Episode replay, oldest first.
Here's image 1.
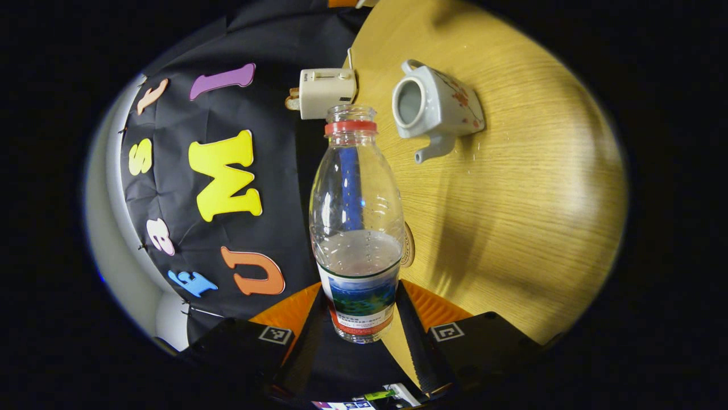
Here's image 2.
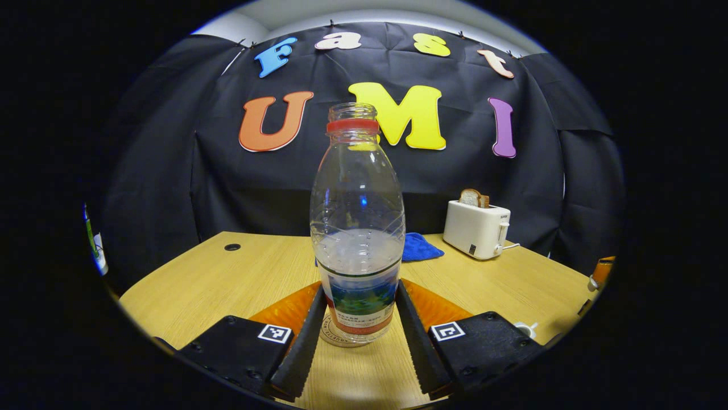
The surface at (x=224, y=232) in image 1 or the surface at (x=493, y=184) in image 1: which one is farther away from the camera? The surface at (x=224, y=232) in image 1
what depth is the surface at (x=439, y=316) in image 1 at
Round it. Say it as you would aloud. Eight centimetres
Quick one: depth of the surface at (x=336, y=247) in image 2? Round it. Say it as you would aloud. Ten centimetres
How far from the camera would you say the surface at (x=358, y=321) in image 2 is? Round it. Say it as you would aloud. Eleven centimetres
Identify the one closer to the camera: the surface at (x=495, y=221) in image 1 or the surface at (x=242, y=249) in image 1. The surface at (x=495, y=221) in image 1
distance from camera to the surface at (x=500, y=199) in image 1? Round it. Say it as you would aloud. Twelve centimetres
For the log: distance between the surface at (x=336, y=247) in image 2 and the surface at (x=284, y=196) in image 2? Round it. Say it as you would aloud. Fifty-two centimetres
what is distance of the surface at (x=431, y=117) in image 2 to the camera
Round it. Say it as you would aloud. Fifty-two centimetres
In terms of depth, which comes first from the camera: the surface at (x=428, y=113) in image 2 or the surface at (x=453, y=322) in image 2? The surface at (x=453, y=322) in image 2
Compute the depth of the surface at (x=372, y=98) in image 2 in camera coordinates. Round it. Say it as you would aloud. Fifty centimetres
